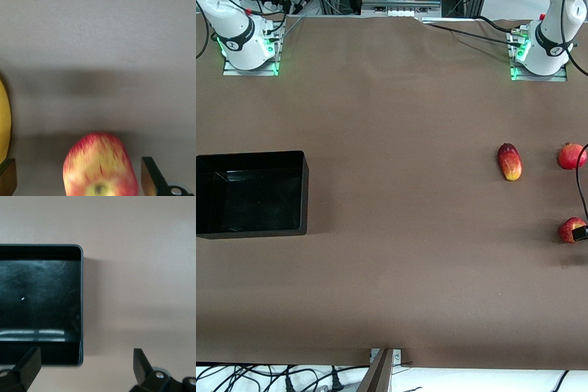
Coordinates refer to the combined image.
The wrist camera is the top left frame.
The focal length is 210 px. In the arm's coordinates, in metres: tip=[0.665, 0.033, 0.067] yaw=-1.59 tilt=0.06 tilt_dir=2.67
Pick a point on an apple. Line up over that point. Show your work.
Apple: pixel (100, 175)
Where the gripper would land: (83, 144)
Offset right in the picture ≈ 0.015 m
Offset up in the picture ≈ -0.020 m
Picture right, in the arm's axes = (cos(yaw), sin(yaw)) = (cos(-1.59), sin(-1.59)) = (-0.019, -1.000)
Picture up, in the arm's axes = (-sin(yaw), cos(yaw)) = (1.000, -0.019)
Move = offset right * picture right + offset up * picture up = 0.015 * (-0.019, -1.000) + (-0.020) * (1.000, -0.019) = (-0.020, -0.015) m
Goal = tip + move = (0.665, 0.033) + (-0.020, -0.015) = (0.645, 0.018) m
Length of the move = sqrt((-0.020)^2 + (-0.015)^2) = 0.025 m
Lined up to begin with (within 0.02 m)? 0.025 >= 0.02, so no
